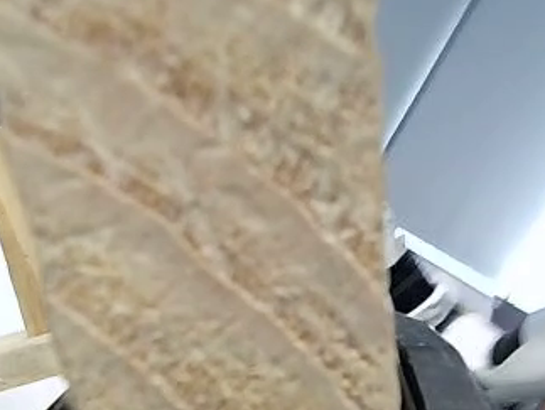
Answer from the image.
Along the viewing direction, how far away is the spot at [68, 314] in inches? 2.1 in.
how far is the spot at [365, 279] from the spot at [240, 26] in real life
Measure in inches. 1.1 in.
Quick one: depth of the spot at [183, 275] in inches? 2.1 in.
